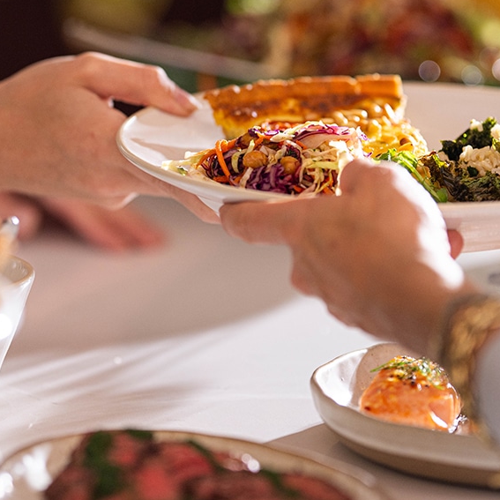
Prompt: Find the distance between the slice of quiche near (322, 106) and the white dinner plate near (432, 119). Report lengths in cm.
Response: 6.9 cm.

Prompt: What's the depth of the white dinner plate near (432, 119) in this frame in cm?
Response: 105.9 cm.

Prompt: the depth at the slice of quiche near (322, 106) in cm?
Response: 102.5 cm.

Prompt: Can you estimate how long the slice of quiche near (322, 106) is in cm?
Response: 11.0 cm.

